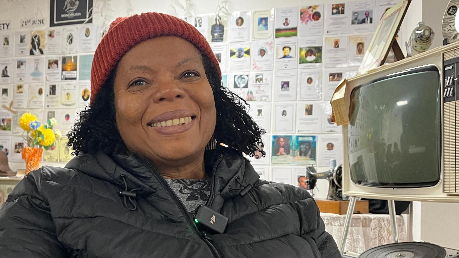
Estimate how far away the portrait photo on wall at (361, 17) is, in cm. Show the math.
Edge pixels: (351, 19), (372, 18)
True span ≈ 16.8 cm
Span in the image = √((372 - 351)² + (19 - 18)²) = 21 px
Focal length ≈ 410 px
Distance from the camera = focal length · true span / span in the image = 410 · 16.8 / 21 = 328.0 cm
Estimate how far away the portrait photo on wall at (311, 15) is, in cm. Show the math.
Edge pixels: (300, 14), (321, 14)
True span ≈ 17.5 cm
Span in the image = 321 - 300 = 21 px
Distance from the camera = focal length · true span / span in the image = 410 · 17.5 / 21 = 341.7 cm
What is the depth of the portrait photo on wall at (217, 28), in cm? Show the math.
Edge pixels: (218, 14), (213, 42)
True span ≈ 25.0 cm
Span in the image = √((218 - 213)² + (42 - 14)²) = 28 px
Distance from the camera = focal length · true span / span in the image = 410 · 25.0 / 28 = 366.1 cm
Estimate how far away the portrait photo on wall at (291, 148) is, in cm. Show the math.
Edge pixels: (272, 149), (316, 150)
True span ≈ 36.4 cm
Span in the image = √((316 - 272)² + (150 - 149)²) = 44 px
Distance from the camera = focal length · true span / span in the image = 410 · 36.4 / 44 = 339.2 cm
